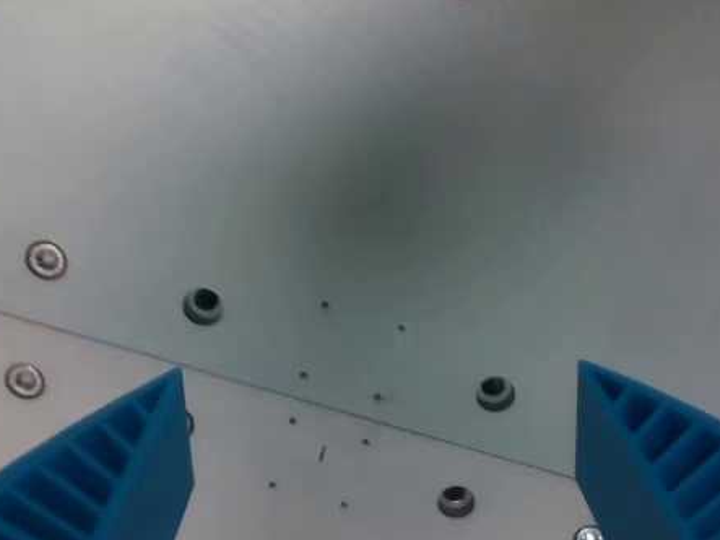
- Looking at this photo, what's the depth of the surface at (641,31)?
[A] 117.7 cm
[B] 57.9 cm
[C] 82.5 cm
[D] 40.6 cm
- D
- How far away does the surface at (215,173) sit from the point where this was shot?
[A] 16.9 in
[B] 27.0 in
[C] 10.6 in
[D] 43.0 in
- A
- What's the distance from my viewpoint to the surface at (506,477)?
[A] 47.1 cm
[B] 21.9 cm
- A
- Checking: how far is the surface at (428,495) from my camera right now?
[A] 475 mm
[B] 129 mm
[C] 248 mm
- A
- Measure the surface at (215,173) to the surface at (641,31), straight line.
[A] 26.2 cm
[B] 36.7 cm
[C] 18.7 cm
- C
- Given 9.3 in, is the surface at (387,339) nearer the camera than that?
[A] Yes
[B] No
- B
